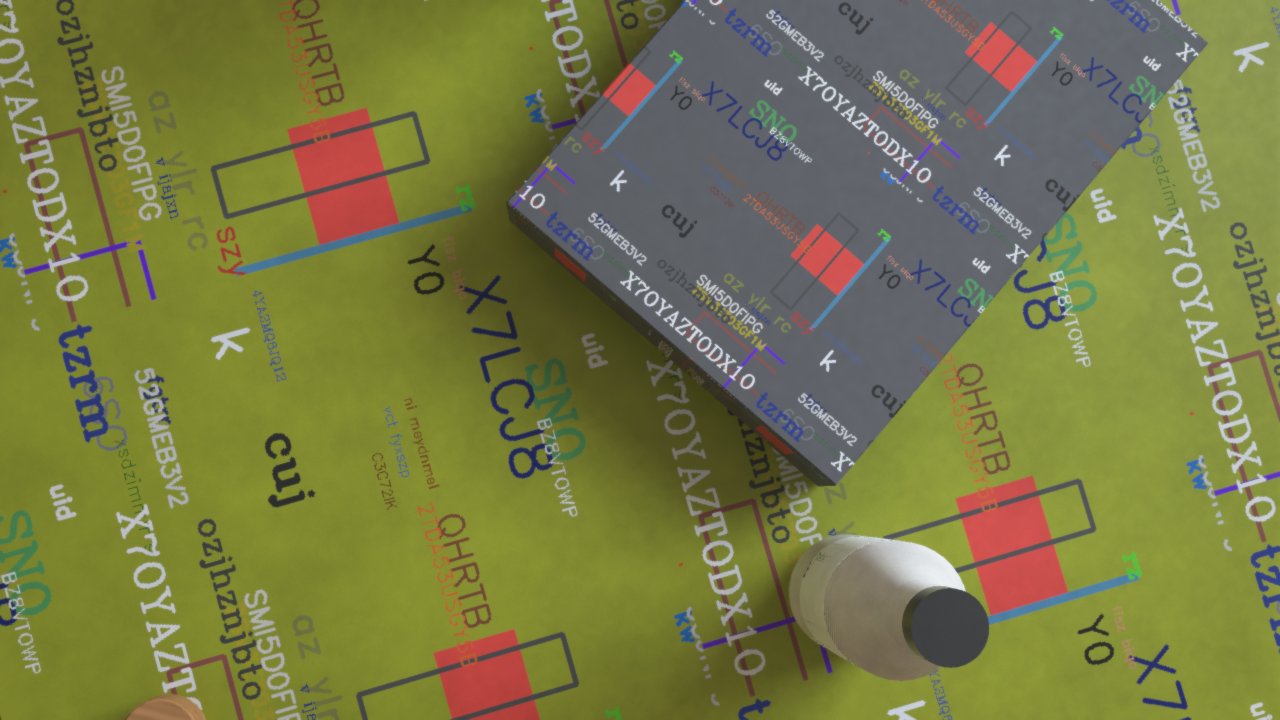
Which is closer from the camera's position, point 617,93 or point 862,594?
point 862,594

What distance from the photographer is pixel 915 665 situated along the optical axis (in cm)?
70.4

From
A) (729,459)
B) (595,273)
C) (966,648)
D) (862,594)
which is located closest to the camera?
(966,648)

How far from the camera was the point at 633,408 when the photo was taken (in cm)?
87.1

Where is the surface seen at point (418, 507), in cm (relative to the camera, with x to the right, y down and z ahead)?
(-11.3, 7.6, 86.2)

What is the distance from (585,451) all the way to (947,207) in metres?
0.22

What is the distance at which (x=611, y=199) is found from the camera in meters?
0.82

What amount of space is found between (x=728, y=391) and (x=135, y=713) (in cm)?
33.1

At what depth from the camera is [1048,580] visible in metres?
0.87

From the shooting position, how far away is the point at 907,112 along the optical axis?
0.83m

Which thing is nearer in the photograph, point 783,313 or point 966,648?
point 966,648

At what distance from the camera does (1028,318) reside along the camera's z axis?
88.5cm

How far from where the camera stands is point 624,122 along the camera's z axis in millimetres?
824

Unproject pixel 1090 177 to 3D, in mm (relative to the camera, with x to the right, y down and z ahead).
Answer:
(223, -90, 833)

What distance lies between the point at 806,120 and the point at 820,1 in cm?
6.0

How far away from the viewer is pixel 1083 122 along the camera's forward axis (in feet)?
2.74

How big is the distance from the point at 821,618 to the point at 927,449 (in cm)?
15.1
